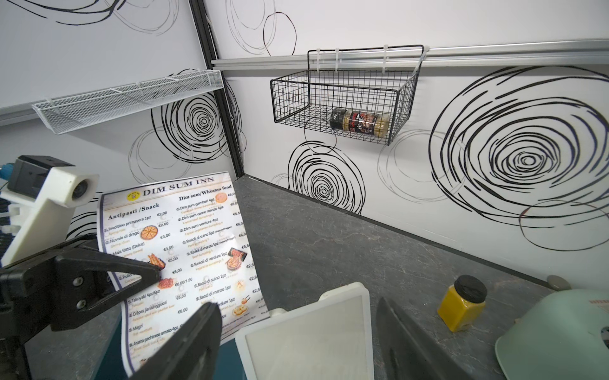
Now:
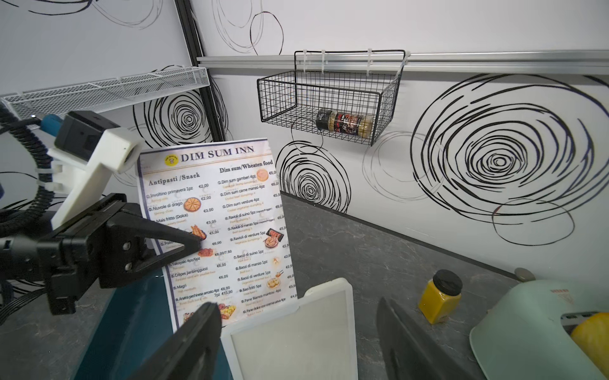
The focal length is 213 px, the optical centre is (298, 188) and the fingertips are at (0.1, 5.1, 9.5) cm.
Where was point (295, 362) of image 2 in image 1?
[309, 366]
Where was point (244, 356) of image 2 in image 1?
[258, 357]
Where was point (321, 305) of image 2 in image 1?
[336, 309]
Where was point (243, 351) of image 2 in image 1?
[256, 352]
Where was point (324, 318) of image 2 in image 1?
[339, 322]
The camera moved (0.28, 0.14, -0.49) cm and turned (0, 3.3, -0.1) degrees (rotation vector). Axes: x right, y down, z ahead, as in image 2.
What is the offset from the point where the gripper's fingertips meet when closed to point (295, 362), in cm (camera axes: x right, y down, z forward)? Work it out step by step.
Match in image 1: (309, 366)
Lens distortion: small
With the camera's turn undone = (309, 366) rotated by (0, -3.3, 0.1) degrees = (296, 366)
Shift in y = 366 - 362 = 4 px, too small to triangulate
Estimated depth ≈ 27.4 cm
Right of the camera ≈ -0.3 cm
Down from the camera ≈ 20.8 cm
Offset = (right, down, depth) - fingertips = (-0.3, 20.8, 27.4) - (0.1, 5.1, 9.5) = (-0.4, 15.7, 17.9) cm
If I closed now, would that point be between the fingertips? no
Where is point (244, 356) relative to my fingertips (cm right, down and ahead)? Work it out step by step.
Match in image 1: (258, 357)
Lens distortion: small
With the camera's turn undone = (258, 357) rotated by (0, -3.3, 0.1) degrees = (245, 359)
Shift in y = 359 - 356 = 3 px, too small to triangulate
Estimated depth ≈ 25.2 cm
Right of the camera ≈ -6.3 cm
Down from the camera ≈ 18.5 cm
Offset = (right, down, depth) - fingertips = (-6.3, 18.5, 25.2) - (0.1, 5.1, 9.5) = (-6.4, 13.4, 15.7) cm
If I closed now, would that point be between the fingertips? no
